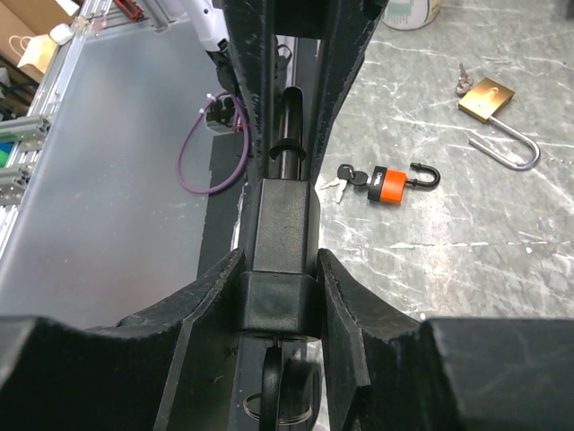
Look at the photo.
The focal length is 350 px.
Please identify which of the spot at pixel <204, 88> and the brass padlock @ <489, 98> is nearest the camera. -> brass padlock @ <489, 98>
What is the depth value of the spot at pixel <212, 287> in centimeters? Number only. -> 10.0
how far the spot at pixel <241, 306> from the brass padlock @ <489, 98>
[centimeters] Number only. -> 49.3
